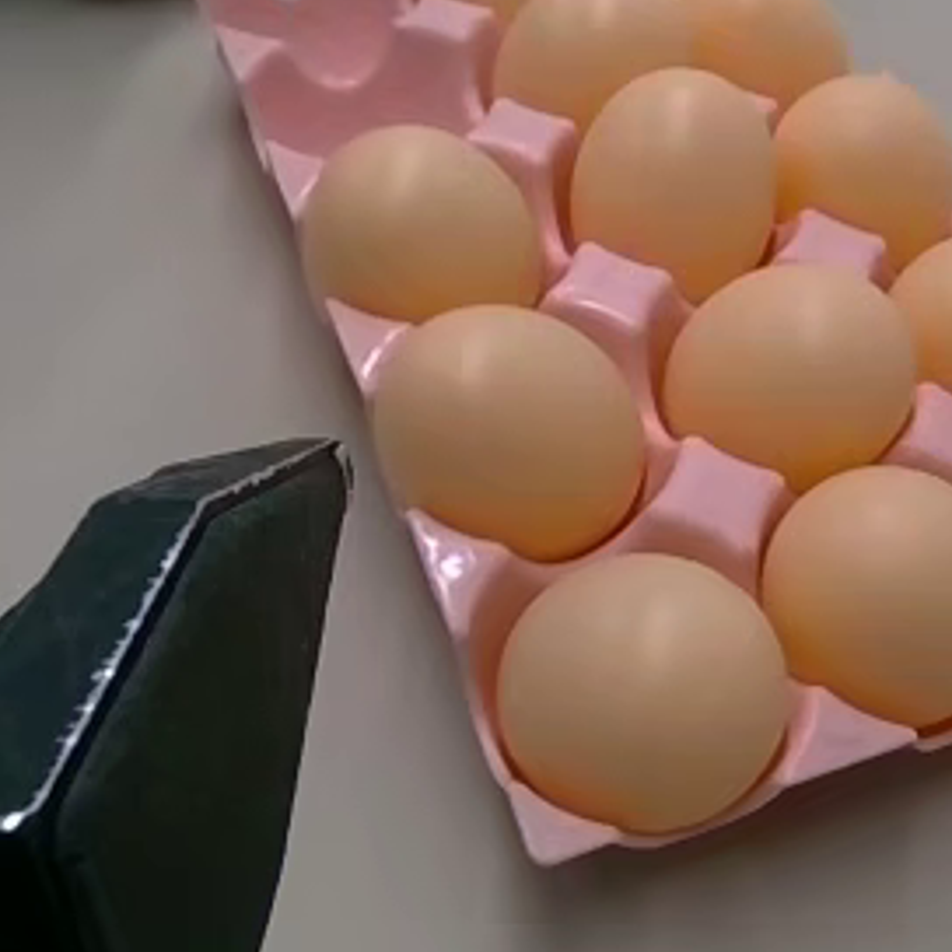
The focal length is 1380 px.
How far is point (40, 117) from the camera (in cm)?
31.4
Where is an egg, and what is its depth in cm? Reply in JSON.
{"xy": [509, 435], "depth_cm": 21.0}
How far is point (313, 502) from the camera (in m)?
0.095
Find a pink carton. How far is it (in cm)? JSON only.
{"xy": [355, 54], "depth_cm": 32.4}
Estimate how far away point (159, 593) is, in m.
0.069
